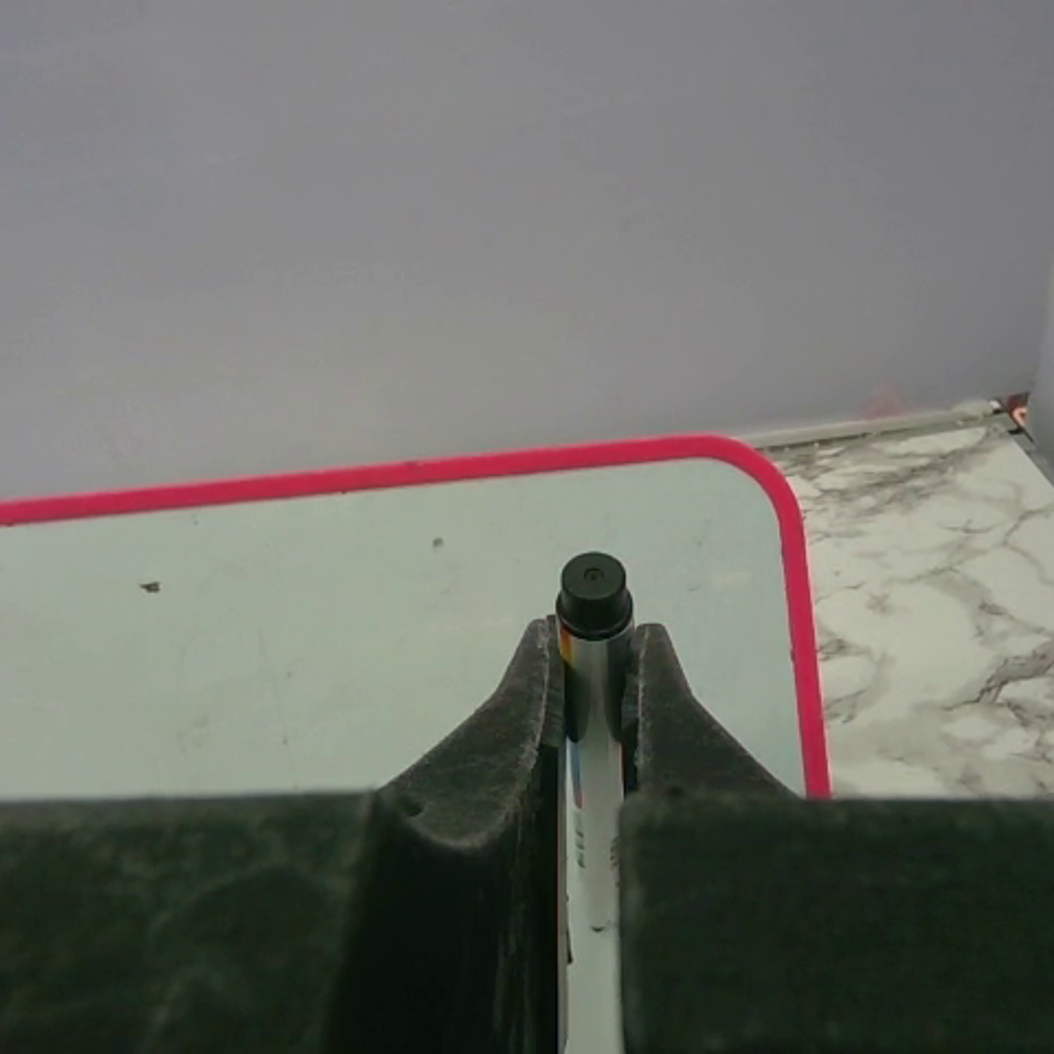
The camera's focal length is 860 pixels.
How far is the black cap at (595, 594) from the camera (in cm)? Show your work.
Physical size ≈ 1.2 cm
Endpoints: (595, 554), (595, 637)
Apparent size = 637 - 554 = 83 px
Depth = focal length * physical size / apparent size = 860 * 1.2 / 83 = 12.4 cm
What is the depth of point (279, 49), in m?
0.467
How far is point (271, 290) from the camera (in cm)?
54.8
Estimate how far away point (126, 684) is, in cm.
20.5
